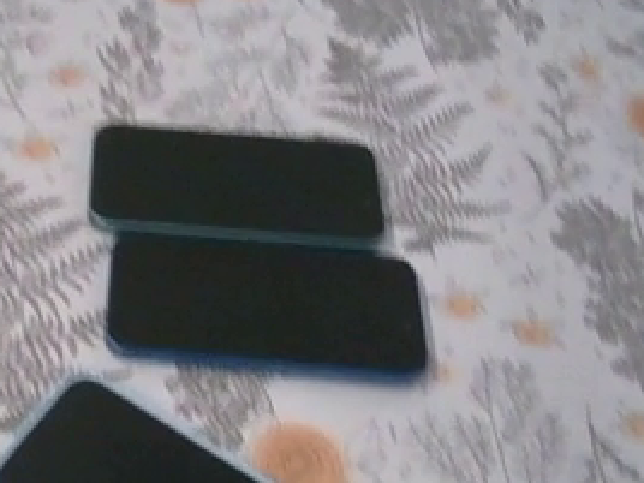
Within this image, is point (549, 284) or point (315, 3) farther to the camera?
point (315, 3)

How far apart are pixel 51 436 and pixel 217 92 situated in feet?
0.786

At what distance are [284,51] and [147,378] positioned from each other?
238 mm

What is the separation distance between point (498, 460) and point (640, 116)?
10.19 inches

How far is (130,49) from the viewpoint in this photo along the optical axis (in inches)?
23.07

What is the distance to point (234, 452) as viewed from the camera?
1.457 feet

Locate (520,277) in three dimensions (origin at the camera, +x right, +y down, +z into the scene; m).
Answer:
(0.093, 0.019, 0.551)

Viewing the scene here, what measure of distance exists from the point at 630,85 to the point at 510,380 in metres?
0.237

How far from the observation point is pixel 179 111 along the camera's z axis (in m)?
0.564

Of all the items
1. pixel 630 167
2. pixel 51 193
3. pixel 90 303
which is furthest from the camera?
pixel 630 167

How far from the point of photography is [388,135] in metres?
0.591

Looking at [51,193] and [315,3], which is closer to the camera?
[51,193]

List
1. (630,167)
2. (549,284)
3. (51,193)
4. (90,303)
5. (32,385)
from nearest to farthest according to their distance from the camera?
(32,385) → (90,303) → (51,193) → (549,284) → (630,167)

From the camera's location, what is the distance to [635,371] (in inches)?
20.94

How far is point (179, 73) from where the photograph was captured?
0.582 metres

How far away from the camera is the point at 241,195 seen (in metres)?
0.528

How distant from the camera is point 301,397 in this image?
47.2cm

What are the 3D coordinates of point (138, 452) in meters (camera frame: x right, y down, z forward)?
(-0.075, 0.087, 0.417)

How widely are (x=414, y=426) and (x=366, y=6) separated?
0.943 ft

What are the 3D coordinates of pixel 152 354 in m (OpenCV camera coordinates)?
(-0.076, 0.050, 0.459)

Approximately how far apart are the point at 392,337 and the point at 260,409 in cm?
7.3

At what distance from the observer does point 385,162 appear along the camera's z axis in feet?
1.898
